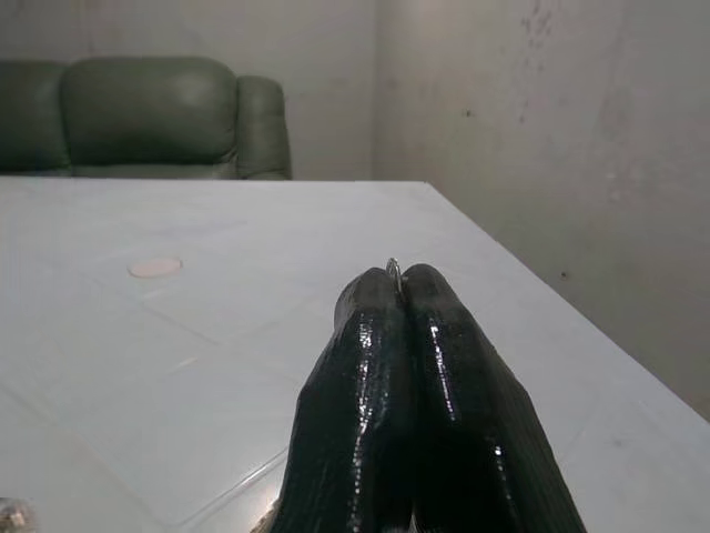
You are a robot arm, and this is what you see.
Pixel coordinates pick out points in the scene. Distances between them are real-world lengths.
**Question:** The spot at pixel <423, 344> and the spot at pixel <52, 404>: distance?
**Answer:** ~11.7 inches

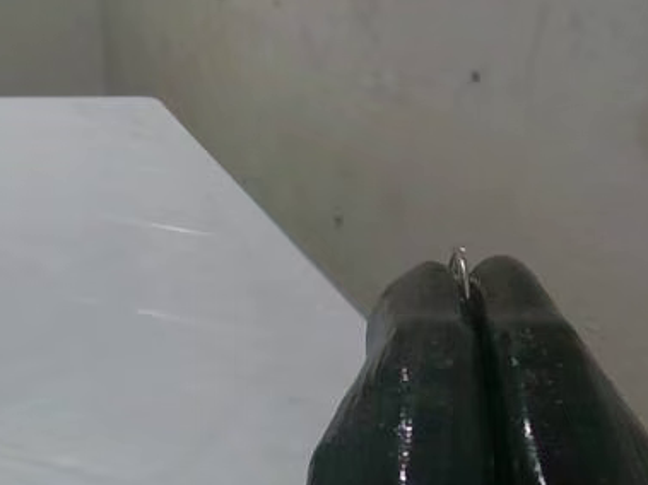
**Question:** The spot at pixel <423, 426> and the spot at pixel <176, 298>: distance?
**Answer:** ~14.1 inches

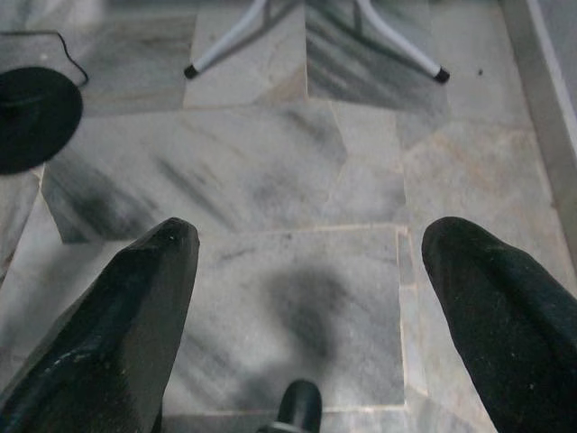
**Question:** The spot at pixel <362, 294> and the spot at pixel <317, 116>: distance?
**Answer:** ~15.7 inches

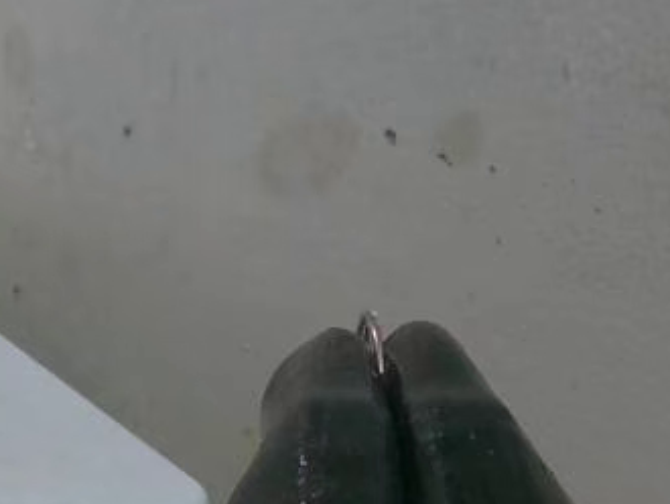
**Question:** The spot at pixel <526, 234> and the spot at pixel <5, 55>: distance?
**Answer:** ~21.3 inches

